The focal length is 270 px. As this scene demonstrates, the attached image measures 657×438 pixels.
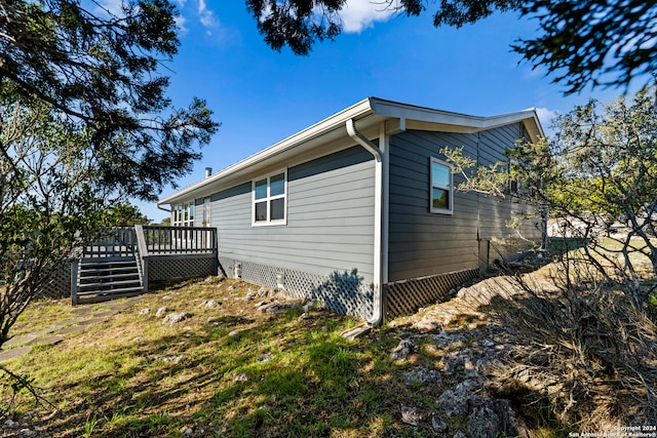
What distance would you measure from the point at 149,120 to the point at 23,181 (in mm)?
1256

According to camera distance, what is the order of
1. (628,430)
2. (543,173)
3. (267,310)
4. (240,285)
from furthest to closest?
(240,285) > (267,310) > (543,173) > (628,430)

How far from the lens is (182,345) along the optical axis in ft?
13.3

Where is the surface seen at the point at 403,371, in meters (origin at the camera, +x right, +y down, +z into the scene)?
(0.85, 1.72, 2.99)

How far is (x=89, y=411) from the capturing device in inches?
103

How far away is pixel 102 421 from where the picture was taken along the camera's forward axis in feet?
8.13

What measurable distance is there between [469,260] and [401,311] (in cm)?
304

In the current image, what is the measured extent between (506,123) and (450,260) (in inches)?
181

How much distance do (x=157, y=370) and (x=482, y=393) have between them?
12.1ft

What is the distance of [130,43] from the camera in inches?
112

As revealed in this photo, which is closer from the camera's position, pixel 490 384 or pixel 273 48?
pixel 490 384

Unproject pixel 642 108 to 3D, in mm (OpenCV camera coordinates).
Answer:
(2825, -999, 2402)

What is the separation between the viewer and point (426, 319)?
14.6ft

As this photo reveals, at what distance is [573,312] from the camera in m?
2.16

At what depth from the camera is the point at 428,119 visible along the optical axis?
15.6 feet

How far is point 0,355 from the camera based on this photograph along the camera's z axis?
3.88m

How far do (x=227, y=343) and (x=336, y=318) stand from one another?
1838mm

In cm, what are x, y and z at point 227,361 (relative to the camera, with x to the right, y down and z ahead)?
(-131, 185, 346)

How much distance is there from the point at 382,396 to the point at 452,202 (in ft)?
14.6

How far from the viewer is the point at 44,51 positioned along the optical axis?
8.09 feet

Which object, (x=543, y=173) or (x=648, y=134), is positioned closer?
(x=648, y=134)

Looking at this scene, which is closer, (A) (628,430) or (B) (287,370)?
(A) (628,430)

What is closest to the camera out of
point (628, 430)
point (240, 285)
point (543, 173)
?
point (628, 430)
